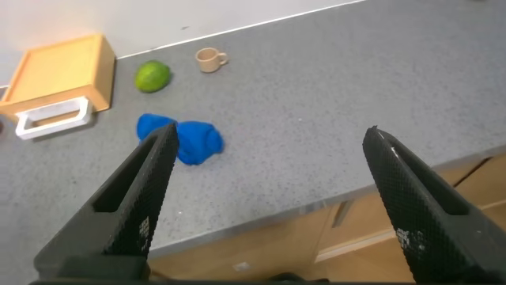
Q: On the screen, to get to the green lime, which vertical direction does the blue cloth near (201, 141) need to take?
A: up
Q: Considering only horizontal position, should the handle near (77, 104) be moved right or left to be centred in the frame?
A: right
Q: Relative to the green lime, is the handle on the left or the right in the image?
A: left
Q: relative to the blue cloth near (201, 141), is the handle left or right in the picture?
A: left
